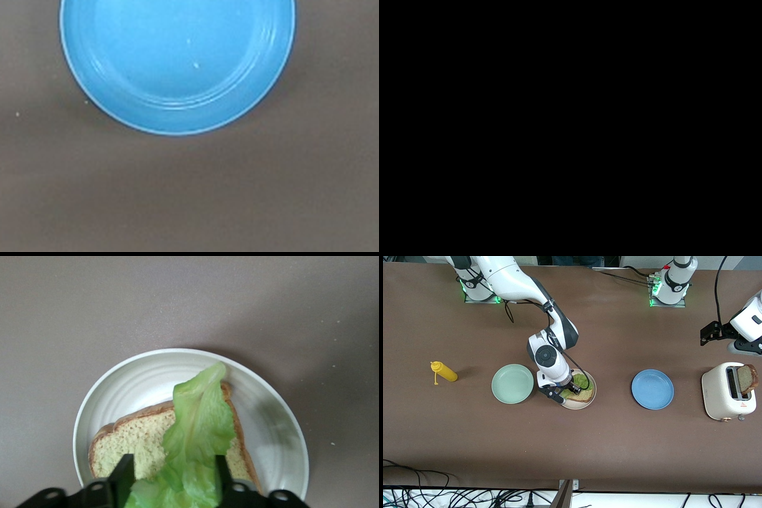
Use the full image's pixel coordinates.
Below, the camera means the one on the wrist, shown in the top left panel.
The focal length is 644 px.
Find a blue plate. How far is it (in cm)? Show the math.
Location: (175, 15)
Endpoints: (60, 18), (295, 18)
Size in the image = 295 - 60 = 235 px
Physical size ≈ 19.9 cm
Depth = focal length · physical size / size in the image = 644 · 19.9 / 235 = 54.5 cm
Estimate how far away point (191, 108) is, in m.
0.57
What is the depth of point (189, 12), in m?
0.56
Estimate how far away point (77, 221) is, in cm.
59.5
